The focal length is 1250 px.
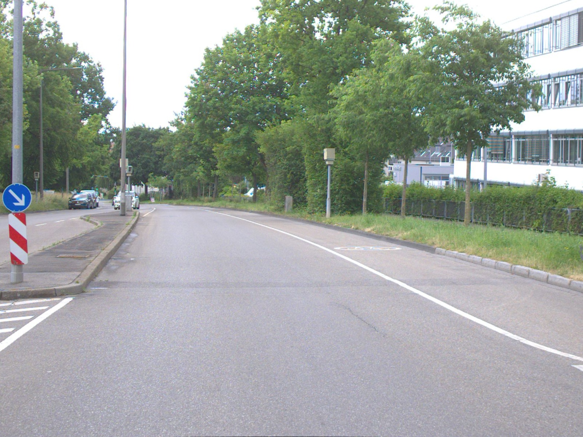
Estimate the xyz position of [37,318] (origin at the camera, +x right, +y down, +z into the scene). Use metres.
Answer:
(-2.99, 1.17, 14.63)

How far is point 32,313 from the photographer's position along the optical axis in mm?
15364

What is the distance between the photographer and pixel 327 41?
5398cm

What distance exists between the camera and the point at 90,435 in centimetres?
791

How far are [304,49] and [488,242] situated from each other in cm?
3166

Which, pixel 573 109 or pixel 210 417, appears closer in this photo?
pixel 210 417

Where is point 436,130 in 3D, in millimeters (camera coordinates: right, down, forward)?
(4709, -2848, 40635)

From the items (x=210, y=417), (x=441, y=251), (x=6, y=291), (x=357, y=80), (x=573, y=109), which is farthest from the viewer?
(x=573, y=109)

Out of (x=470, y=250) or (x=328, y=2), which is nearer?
(x=470, y=250)

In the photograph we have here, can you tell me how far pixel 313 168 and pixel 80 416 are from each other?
189 ft

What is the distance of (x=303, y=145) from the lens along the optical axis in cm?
6534

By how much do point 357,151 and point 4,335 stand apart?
118 ft

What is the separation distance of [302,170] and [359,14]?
12744 mm

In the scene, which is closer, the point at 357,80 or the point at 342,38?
the point at 357,80

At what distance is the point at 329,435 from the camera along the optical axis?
26.3 ft

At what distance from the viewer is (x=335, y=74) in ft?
181

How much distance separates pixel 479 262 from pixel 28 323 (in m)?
12.2

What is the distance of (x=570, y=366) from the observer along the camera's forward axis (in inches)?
437

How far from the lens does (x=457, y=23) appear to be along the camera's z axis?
3303 centimetres

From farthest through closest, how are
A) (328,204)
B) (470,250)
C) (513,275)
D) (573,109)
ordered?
(573,109) > (328,204) > (470,250) > (513,275)

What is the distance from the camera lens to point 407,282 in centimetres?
1997

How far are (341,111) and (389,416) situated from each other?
40.4 meters

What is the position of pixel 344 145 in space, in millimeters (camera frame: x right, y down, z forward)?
(2323, -3214, 55057)
